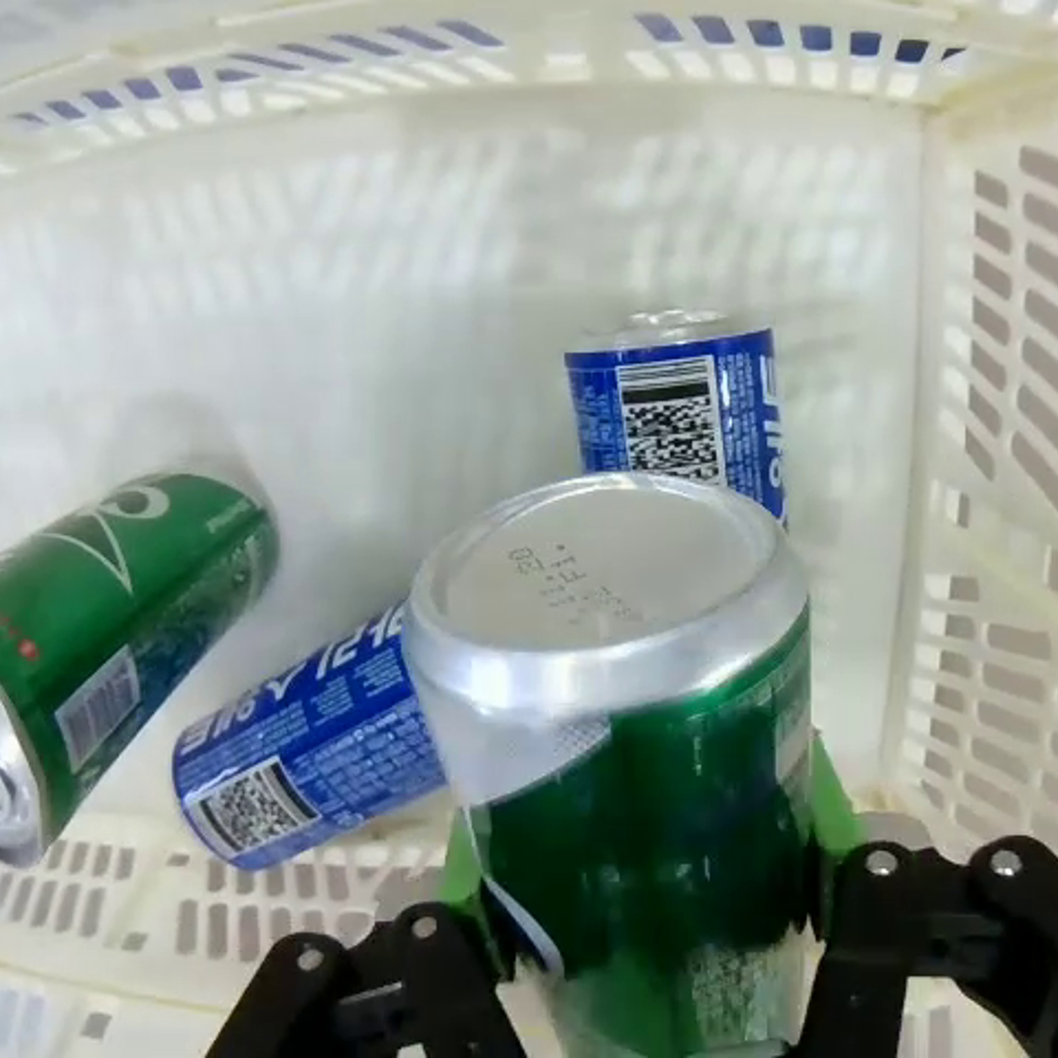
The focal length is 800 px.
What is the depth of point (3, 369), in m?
0.19
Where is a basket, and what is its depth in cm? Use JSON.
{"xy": [316, 236], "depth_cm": 19.5}
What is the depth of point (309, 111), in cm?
18.5
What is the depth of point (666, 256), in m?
0.21
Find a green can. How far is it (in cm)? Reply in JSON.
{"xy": [605, 640], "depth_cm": 9.1}
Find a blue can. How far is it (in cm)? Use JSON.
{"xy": [673, 391], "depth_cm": 19.1}
